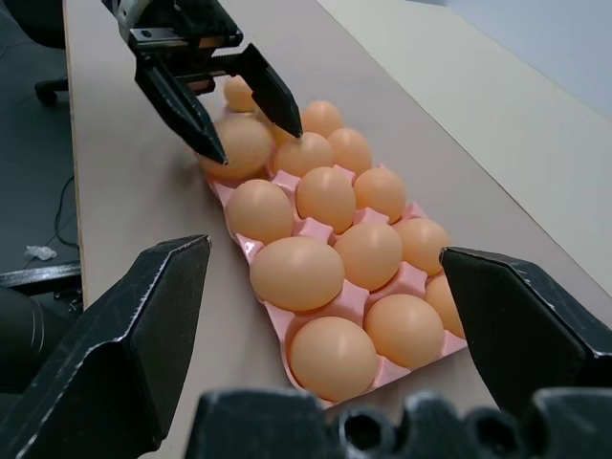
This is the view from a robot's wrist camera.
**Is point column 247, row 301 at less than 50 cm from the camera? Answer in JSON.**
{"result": true}

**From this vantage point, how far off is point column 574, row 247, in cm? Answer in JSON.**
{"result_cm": 34.6}

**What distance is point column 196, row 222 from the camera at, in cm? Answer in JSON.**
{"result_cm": 26.3}

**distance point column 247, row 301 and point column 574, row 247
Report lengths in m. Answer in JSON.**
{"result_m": 0.309}

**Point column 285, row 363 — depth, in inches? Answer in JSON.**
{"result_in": 7.4}

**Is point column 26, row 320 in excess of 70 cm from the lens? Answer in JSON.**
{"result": false}

